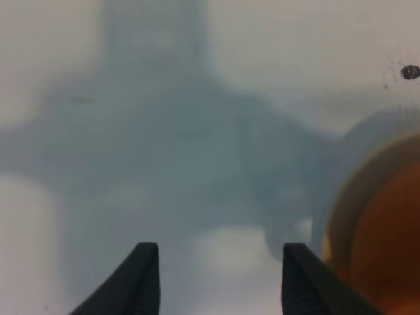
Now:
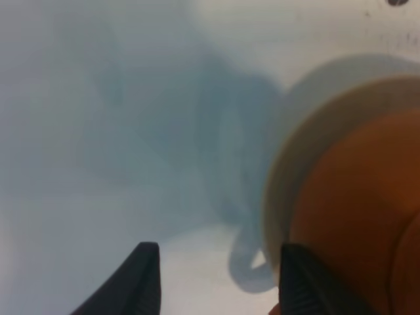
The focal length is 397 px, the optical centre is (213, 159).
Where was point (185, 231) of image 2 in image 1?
[247, 284]
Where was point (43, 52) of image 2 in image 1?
[130, 137]
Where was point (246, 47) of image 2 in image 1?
[292, 126]
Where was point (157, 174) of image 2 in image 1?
[221, 233]
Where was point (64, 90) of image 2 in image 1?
[146, 167]
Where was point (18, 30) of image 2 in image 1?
[112, 121]
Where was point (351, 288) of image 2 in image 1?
on the gripper
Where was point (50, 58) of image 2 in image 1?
[136, 141]
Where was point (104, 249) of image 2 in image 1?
[178, 300]
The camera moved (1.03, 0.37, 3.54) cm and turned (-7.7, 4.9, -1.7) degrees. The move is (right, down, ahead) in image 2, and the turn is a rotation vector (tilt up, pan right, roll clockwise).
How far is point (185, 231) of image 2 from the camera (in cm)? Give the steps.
Same point in image 1: (247, 284)
Lens distortion: small
With the camera's turn undone = (247, 284) rotated by (7.7, -4.9, 1.7) degrees = (210, 228)
Shift in x = 210 - 185 = 25 px
Pixels from centre = 210 - 213 = -3 px
Depth = (focal length * move right - pixels from centre * move ahead) / shift = (397 * 1.03 - (-3) * 3.54) / 25 = (408.91 - (-10.62)) / 25 = 419.53 / 25 = 16.8 cm
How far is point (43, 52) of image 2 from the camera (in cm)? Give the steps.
Same point in image 1: (130, 137)
Lens distortion: small
With the camera's turn undone = (130, 137) rotated by (7.7, -4.9, 1.7) degrees = (94, 79)
Shift in x = 94 - 43 = 51 px
Pixels from centre = 94 - 213 = -119 px
Depth = (focal length * move right - pixels from centre * move ahead) / shift = (397 * 1.03 - (-119) * 3.54) / 51 = (408.91 - (-421.26)) / 51 = 830.17 / 51 = 16.3 cm
